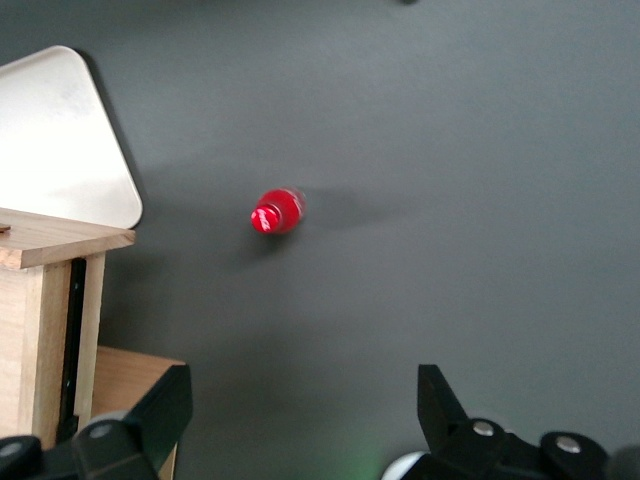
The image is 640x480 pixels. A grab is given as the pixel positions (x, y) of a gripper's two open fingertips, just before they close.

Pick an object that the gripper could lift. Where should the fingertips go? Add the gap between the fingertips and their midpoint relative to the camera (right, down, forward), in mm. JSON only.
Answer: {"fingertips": [[273, 244], [277, 187]], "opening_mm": 64, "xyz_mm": [-54, -27, 427]}

